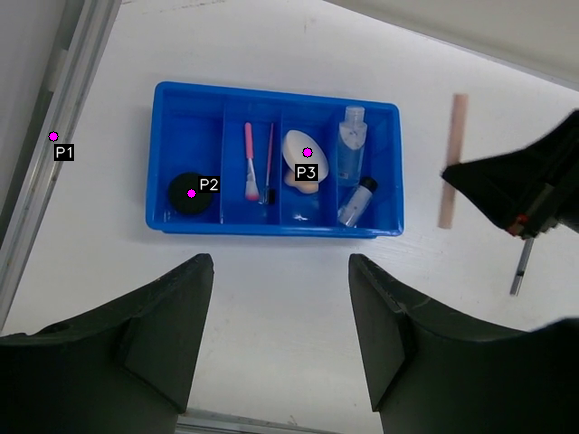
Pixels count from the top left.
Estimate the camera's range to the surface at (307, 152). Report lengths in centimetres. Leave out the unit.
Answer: 53
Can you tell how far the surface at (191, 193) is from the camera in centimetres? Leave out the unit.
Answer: 50
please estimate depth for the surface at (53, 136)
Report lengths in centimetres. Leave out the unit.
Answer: 53
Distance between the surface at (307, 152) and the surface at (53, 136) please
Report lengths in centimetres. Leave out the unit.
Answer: 38
